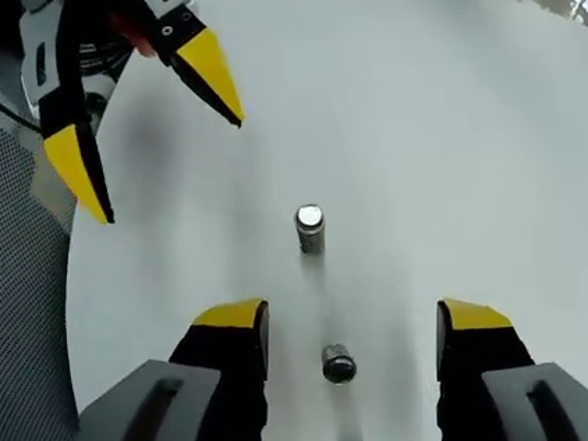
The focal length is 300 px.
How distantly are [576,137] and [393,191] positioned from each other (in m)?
0.27

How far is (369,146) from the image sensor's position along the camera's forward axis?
22.8 centimetres

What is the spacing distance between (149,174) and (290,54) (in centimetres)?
18.4

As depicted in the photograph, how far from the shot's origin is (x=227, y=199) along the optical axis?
21.9 centimetres

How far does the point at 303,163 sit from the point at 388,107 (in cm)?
9.7

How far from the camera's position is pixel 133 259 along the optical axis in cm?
20.6

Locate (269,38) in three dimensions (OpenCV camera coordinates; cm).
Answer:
(-3.4, -20.2, 28.6)

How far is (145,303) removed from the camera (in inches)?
7.63

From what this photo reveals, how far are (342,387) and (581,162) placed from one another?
0.34 m

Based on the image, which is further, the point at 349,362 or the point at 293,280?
the point at 293,280

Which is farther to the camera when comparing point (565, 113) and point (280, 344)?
point (565, 113)

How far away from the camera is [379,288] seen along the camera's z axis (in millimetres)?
189

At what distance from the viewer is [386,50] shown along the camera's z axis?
27.1 centimetres

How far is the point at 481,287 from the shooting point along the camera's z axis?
7.13 inches

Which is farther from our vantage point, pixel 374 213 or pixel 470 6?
pixel 470 6

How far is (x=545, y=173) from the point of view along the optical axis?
20.8 centimetres

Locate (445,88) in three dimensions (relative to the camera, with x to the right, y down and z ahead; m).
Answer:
(0.151, -0.133, 0.249)

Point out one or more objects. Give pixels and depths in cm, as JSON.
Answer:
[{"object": "springs", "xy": [310, 227], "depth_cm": 15.2}]
